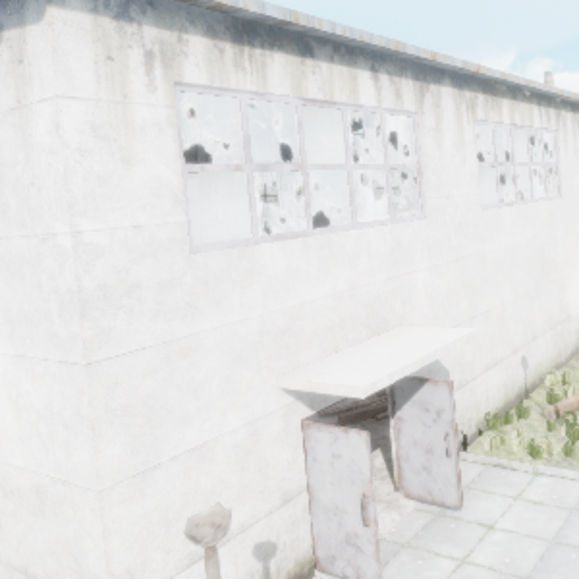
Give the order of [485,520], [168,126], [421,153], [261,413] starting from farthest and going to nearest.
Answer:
[421,153] → [485,520] → [261,413] → [168,126]

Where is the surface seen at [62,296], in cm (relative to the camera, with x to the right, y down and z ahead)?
(-229, 2, 712)

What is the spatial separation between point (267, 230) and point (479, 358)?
1905 centimetres

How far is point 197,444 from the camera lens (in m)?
8.07

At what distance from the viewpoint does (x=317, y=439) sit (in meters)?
9.20

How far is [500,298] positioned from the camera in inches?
560

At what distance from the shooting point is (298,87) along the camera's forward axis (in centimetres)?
911

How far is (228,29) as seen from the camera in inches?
321

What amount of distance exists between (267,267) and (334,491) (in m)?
3.30

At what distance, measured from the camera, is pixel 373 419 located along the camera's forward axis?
15.2 metres

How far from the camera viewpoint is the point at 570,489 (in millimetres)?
10593

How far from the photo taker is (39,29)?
21.9ft

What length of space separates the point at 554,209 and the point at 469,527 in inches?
409

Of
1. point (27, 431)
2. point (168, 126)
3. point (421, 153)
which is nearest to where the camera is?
point (168, 126)

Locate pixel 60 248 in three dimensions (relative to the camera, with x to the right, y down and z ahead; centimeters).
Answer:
(-230, -48, 701)

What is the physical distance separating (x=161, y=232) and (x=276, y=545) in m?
4.59

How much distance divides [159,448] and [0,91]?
435 centimetres

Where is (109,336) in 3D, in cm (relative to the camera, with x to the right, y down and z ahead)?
(-184, 46, 719)

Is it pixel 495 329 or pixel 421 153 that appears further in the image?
pixel 495 329

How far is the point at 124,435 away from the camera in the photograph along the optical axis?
7.38m

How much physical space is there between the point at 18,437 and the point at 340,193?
28450 millimetres

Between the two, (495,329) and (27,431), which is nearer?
(27,431)

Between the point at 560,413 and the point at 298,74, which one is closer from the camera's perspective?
the point at 298,74
